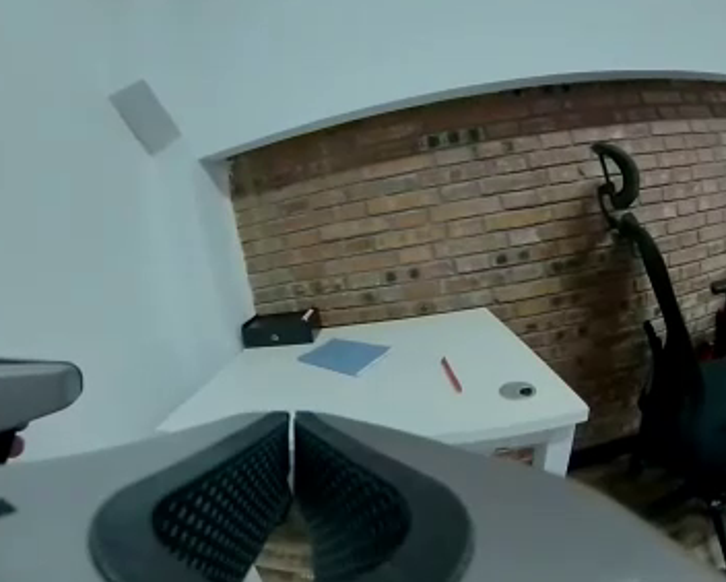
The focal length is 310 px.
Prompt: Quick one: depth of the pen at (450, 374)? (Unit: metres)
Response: 0.661

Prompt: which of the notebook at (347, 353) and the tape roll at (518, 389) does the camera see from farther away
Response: notebook

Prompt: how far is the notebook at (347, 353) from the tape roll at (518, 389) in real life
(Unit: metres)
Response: 0.433

